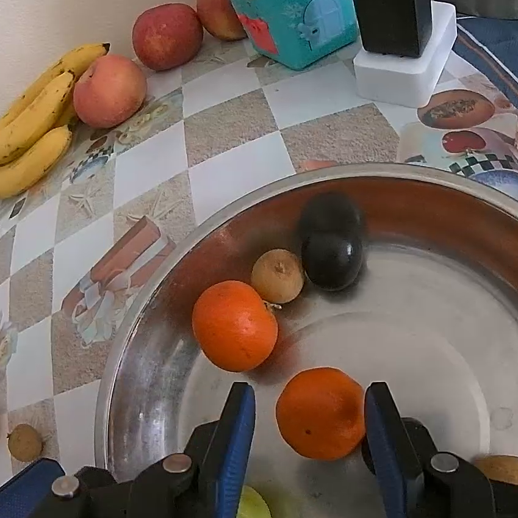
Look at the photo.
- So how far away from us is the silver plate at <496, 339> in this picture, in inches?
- It's 5.9 in away.
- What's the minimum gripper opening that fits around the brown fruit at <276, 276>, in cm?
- I'd put it at 2.4 cm.
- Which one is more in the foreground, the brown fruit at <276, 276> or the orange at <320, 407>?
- Closer: the orange
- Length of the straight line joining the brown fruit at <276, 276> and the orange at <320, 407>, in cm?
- Straight line: 6.4 cm.
